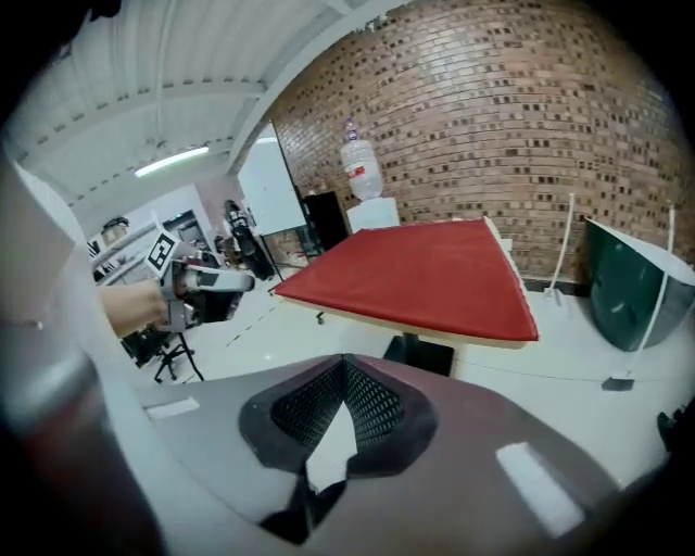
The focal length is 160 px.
How much farther off is the spot at pixel (280, 332) than the spot at pixel (451, 279)? (Unit: millimeters)
=> 1211 mm
Which is the far one, the spot at pixel (244, 303) or the spot at pixel (346, 124)?
=> the spot at pixel (244, 303)
the depth at the spot at pixel (405, 143)? (Unit: millimeters)
=> 1039 mm
What's the distance to the spot at pixel (427, 356) from the camera position? (Unit: millimeters)
=> 854 mm
How far is the spot at pixel (470, 167) from me, looking through this camera? (Unit: millimeters)
=> 869 mm
The spot at pixel (427, 356) from the spot at pixel (405, 143), distance? (Unit: millimeters)
=> 1512 mm
